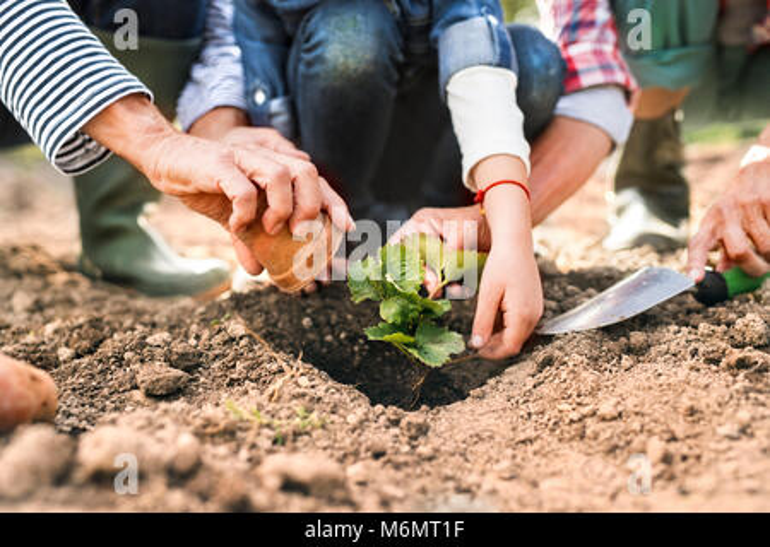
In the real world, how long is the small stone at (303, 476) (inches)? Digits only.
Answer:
2.2
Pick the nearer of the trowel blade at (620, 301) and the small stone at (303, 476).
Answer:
small stone
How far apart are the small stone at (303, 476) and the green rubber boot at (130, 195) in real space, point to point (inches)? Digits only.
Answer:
22.1
